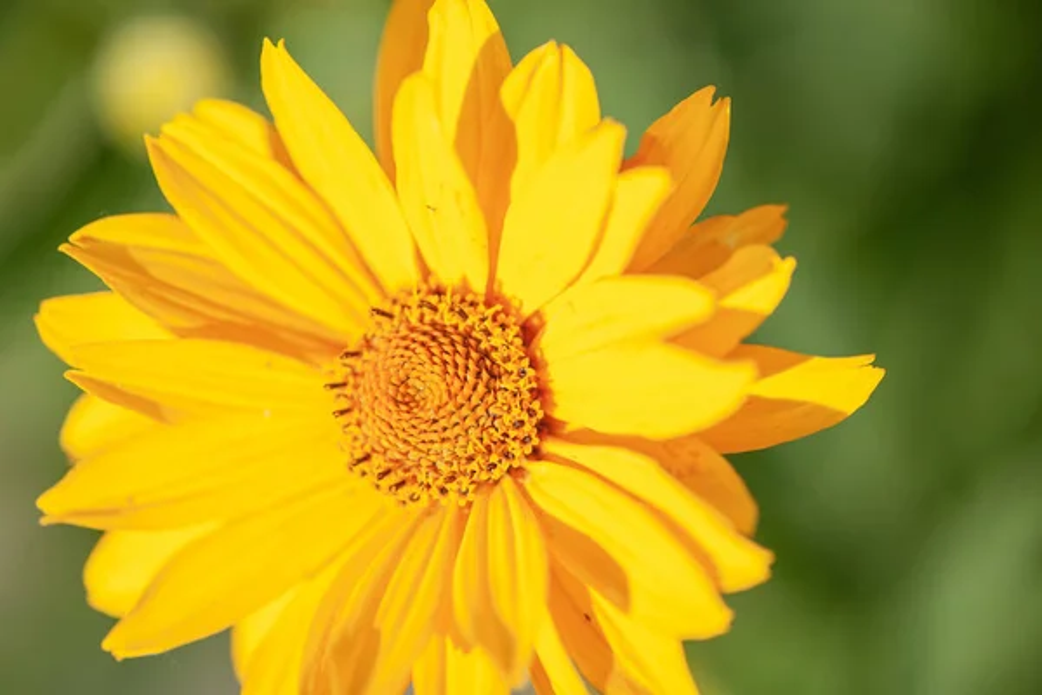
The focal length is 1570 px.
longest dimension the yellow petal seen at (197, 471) Roughly 2.5 centimetres
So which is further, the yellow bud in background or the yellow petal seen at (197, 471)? The yellow bud in background
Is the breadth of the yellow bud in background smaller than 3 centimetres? Yes
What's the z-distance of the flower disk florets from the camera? Roughly 12.5 centimetres
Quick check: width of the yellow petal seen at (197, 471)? Roughly 0.7 centimetres
